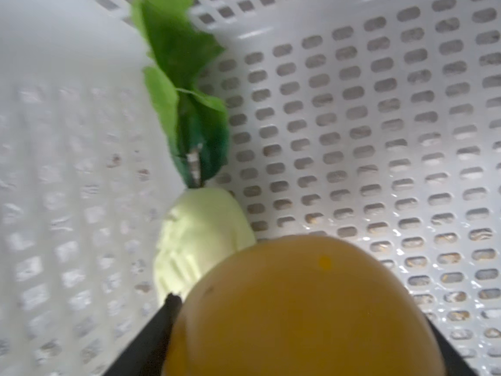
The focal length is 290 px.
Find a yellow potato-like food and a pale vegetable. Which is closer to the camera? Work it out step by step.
Yellow potato-like food: pixel (301, 331), depth ~ 6.1 cm
Pale vegetable: pixel (205, 230), depth ~ 12.7 cm
Depths: 6.1 < 12.7
Answer: yellow potato-like food
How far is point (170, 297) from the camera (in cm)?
9.1
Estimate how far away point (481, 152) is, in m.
0.139
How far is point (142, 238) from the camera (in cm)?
14.4
